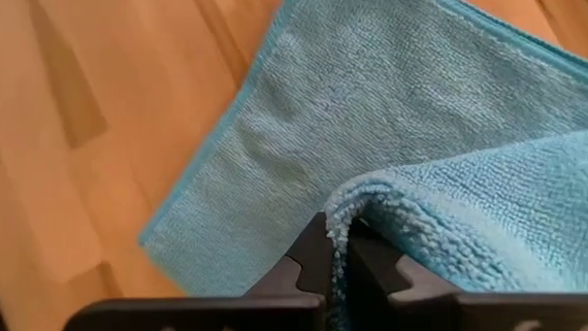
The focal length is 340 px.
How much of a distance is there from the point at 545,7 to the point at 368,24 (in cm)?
7.9

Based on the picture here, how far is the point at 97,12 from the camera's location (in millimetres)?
210

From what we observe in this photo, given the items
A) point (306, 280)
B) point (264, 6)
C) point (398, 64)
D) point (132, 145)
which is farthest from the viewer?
point (132, 145)

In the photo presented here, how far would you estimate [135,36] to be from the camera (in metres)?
0.20

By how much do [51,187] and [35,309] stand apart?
8.2 centimetres

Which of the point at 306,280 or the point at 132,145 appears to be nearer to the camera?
the point at 306,280

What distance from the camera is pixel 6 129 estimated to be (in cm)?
22.8

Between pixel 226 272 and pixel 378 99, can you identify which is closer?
pixel 378 99

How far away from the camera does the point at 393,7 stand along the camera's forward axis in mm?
162

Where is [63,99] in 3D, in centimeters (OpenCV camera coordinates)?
(-14.7, -4.2, 21.6)

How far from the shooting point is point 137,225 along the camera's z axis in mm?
202

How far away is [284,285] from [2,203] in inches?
10.13

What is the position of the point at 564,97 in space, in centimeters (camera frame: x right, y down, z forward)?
(11.8, -3.0, 14.0)

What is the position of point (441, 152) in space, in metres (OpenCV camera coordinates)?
(0.069, -0.006, 0.154)

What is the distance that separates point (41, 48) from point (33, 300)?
16.5 centimetres

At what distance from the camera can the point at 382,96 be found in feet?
0.53

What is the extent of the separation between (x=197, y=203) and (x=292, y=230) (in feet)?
0.19

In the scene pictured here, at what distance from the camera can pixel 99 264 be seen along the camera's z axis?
20.9 centimetres

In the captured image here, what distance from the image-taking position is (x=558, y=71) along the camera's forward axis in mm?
141

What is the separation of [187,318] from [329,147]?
0.455 feet

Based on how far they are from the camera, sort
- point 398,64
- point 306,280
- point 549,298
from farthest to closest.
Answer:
point 398,64 → point 306,280 → point 549,298

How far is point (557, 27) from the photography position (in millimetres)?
146

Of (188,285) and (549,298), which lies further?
(188,285)
